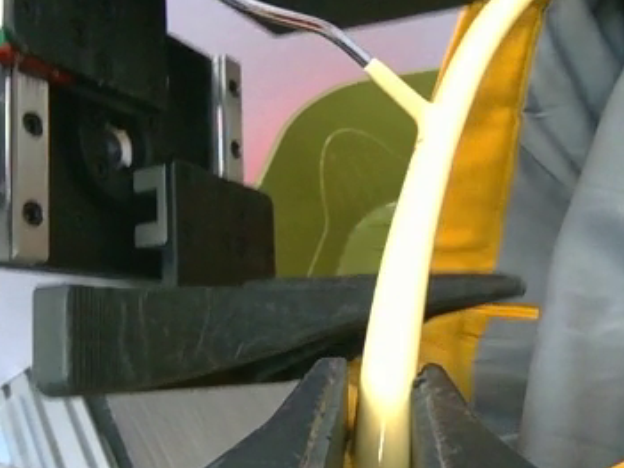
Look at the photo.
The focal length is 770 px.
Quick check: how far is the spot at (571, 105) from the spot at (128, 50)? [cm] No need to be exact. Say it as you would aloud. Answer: fifteen centimetres
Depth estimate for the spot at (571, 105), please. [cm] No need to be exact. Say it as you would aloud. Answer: twenty-six centimetres
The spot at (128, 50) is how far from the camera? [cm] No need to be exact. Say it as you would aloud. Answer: nineteen centimetres
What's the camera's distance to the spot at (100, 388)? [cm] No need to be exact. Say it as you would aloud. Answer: fifteen centimetres
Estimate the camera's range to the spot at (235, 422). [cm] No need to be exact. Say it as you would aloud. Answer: seventy-three centimetres
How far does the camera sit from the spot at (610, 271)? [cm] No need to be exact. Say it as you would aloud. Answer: twenty-two centimetres
